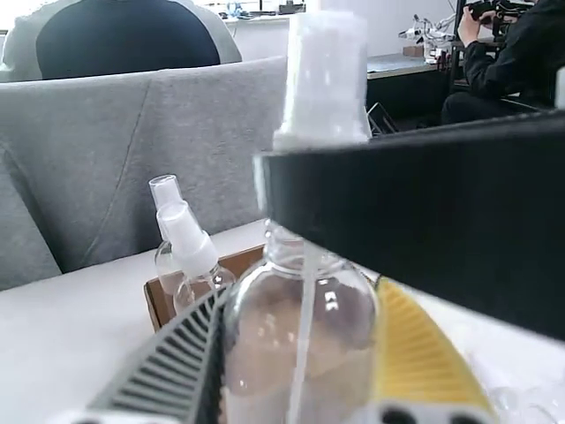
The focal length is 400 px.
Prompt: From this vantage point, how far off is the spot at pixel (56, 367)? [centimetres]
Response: Approximately 33.2 centimetres.

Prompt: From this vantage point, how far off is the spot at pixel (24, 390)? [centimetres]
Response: Approximately 31.7 centimetres.

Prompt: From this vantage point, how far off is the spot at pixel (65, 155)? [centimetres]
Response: Approximately 43.3 centimetres.

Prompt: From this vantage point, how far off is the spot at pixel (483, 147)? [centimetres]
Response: Approximately 5.0 centimetres.

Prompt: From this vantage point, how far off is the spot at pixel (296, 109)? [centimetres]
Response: Approximately 8.6 centimetres.

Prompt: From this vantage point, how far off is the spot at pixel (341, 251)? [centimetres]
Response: Approximately 7.0 centimetres.

